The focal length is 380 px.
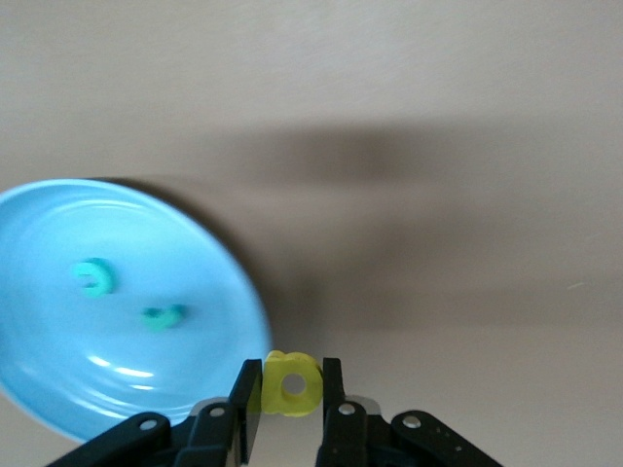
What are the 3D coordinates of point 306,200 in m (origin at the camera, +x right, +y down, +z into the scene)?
(-0.005, -0.021, 0.214)

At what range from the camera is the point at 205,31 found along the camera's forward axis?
0.188m

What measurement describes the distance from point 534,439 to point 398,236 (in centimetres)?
17.8

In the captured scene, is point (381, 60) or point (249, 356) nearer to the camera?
point (381, 60)

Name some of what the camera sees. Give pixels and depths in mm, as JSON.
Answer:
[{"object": "blue plate", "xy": [59, 409], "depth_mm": 266}]

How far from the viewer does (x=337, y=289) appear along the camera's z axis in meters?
0.231

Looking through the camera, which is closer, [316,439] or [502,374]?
[502,374]

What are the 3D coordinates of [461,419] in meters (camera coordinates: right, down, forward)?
(0.101, 0.125, 0.257)

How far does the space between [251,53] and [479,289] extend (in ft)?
0.598

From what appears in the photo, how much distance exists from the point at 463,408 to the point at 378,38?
0.771ft

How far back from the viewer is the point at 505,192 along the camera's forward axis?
202 millimetres

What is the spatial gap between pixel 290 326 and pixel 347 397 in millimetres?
118

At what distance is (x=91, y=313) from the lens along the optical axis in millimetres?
248

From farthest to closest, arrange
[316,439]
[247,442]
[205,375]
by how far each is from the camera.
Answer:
[316,439]
[205,375]
[247,442]

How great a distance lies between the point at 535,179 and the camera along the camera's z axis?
19.8cm

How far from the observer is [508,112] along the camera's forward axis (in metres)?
0.188

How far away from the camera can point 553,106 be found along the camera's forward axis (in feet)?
0.606

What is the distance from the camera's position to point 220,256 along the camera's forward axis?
0.686ft
